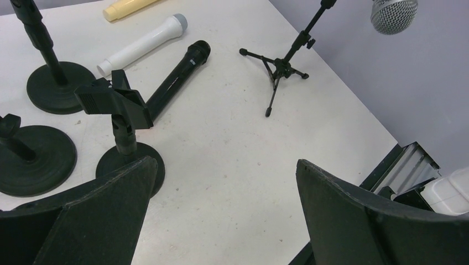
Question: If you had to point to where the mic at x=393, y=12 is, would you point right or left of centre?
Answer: Right.

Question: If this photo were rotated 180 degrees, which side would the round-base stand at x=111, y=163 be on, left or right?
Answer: Right.

